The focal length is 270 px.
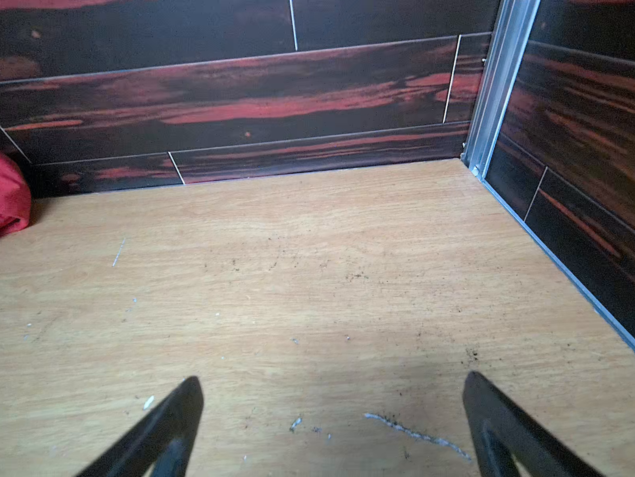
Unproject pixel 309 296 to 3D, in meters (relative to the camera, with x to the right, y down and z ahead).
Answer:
(-0.007, 0.051, 0.250)

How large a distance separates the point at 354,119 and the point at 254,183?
0.176 meters

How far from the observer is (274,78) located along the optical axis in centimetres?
35.5

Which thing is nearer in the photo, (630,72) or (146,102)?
(630,72)

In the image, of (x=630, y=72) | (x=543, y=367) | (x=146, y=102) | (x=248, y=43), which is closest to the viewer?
(x=543, y=367)

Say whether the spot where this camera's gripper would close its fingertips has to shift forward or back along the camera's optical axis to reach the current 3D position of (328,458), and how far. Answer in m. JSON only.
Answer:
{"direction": "forward", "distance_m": 0.063}

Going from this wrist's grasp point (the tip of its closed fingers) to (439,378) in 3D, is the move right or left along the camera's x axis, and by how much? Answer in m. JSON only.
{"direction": "right", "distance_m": 0.084}

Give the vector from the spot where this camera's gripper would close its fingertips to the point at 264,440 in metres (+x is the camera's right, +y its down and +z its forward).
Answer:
(-0.034, 0.069, 0.074)

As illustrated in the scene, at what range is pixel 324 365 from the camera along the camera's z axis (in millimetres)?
201

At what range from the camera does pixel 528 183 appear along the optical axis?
0.336m

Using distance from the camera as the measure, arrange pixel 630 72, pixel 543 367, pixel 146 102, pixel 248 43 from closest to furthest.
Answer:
pixel 543 367
pixel 630 72
pixel 248 43
pixel 146 102

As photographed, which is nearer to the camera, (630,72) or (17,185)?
(630,72)

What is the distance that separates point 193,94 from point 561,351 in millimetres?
470

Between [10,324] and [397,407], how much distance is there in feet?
1.155

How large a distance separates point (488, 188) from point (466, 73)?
150 mm

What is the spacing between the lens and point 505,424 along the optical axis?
71mm

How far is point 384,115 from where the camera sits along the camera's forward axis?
38.6cm

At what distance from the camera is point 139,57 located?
0.338m

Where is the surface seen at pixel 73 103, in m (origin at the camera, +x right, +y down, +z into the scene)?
(-0.336, -0.174, 0.374)

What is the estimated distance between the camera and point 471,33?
328 mm

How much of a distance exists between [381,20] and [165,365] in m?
0.406

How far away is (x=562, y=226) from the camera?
0.295m

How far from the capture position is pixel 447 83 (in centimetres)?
36.3

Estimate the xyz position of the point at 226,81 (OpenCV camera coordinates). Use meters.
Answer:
(-0.121, -0.196, 0.356)

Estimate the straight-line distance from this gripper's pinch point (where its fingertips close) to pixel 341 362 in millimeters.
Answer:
114

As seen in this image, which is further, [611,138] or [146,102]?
[146,102]

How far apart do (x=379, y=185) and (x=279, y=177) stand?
15.6cm
